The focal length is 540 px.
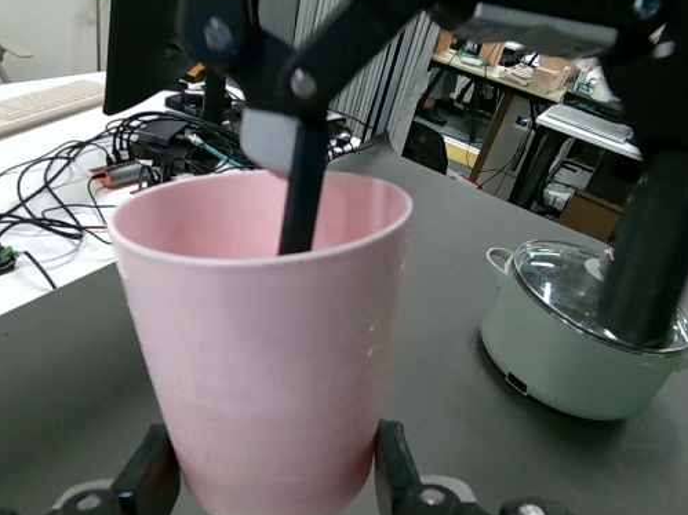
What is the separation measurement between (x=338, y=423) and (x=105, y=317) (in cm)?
60.1

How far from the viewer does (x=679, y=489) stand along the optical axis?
0.646 meters

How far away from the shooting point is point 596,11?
132mm

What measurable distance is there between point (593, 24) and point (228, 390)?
0.398 feet

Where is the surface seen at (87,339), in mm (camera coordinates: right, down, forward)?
(-302, 96, 606)

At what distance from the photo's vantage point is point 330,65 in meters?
0.123

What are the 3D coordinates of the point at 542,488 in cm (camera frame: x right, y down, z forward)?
(21.9, 25.6, 59.6)

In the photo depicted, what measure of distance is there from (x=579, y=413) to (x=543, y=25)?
25.68 inches

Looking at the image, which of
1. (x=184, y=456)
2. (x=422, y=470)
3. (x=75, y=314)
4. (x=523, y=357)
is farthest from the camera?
(x=523, y=357)

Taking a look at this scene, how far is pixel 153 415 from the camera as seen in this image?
0.544 meters

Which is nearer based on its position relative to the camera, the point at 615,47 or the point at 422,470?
the point at 615,47

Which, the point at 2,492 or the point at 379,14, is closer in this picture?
the point at 379,14

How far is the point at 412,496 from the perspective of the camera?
0.374 feet

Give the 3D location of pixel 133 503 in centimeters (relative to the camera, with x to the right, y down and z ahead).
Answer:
(-4.8, 5.6, 11.7)

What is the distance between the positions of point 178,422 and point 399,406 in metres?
0.552

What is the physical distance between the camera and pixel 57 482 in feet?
1.505

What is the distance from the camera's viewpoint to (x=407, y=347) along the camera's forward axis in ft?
2.427

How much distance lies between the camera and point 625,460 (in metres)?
0.663

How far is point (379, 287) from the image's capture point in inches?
4.32

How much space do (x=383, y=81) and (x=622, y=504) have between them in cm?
99.7

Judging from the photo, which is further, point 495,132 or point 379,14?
point 495,132

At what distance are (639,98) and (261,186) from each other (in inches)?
4.18

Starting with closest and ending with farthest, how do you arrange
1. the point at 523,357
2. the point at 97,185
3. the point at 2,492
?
the point at 2,492
the point at 523,357
the point at 97,185
